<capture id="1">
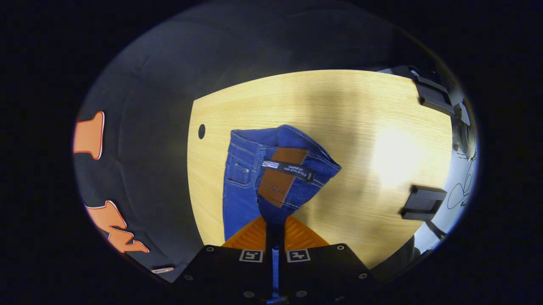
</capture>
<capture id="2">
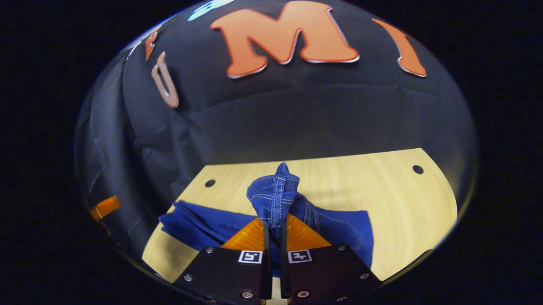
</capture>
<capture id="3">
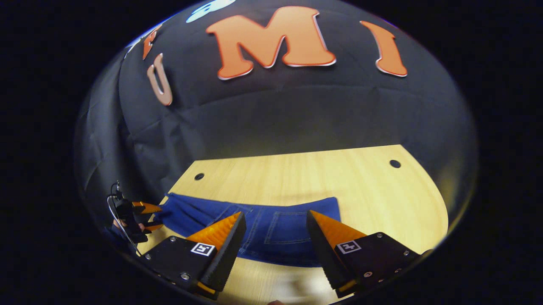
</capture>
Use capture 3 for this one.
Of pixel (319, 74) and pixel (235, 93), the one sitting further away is pixel (235, 93).
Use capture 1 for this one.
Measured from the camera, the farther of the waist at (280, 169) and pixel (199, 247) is pixel (199, 247).
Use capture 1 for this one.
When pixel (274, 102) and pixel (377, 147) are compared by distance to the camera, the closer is pixel (377, 147).
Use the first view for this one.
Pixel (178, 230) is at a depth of 46.7 centimeters.
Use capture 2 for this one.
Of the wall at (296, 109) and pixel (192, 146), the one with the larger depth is pixel (192, 146).
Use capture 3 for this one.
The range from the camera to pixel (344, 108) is 40.7 centimeters.
